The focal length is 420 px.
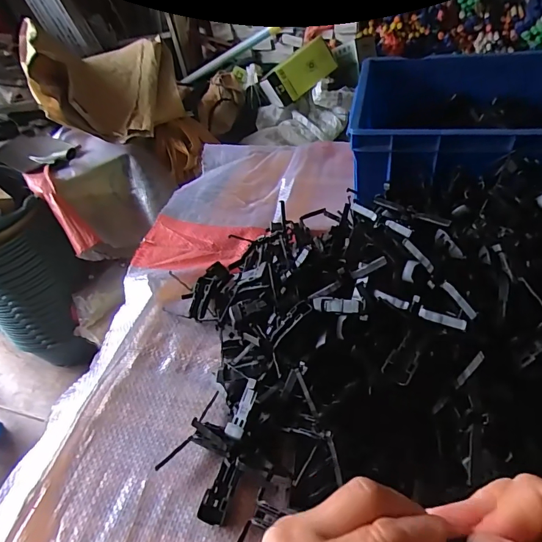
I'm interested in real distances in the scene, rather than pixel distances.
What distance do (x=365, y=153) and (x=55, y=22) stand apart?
180.3cm

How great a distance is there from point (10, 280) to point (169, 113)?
27.47 inches

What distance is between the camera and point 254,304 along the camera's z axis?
39.4cm

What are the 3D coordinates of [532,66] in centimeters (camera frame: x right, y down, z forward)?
(37.2, -29.1, 59.3)

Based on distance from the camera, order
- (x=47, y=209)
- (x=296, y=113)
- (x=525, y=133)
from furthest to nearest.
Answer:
(x=296, y=113) > (x=47, y=209) > (x=525, y=133)

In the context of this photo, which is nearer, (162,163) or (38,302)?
(38,302)

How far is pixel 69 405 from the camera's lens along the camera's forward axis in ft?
1.23

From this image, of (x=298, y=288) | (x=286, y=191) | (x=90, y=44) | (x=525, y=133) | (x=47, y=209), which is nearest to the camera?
(x=298, y=288)

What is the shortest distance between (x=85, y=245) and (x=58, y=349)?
432 millimetres

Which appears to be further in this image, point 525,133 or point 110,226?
point 110,226

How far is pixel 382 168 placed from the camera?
494mm

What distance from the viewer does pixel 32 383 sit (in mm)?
1368

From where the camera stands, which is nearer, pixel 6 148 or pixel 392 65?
pixel 392 65

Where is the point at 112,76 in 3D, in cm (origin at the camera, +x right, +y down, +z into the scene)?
(-52.6, -64.6, 138.3)

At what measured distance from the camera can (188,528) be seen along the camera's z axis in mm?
305

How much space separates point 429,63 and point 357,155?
0.26m

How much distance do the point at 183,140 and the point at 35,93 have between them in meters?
0.45

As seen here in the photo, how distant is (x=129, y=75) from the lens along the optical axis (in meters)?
1.41

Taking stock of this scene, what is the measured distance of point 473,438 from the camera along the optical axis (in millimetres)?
262

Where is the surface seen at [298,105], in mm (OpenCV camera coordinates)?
(99, -604, 1524)

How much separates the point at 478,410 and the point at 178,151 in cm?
129.8

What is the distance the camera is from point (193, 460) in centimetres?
34.2

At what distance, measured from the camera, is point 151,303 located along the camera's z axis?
47.3 centimetres
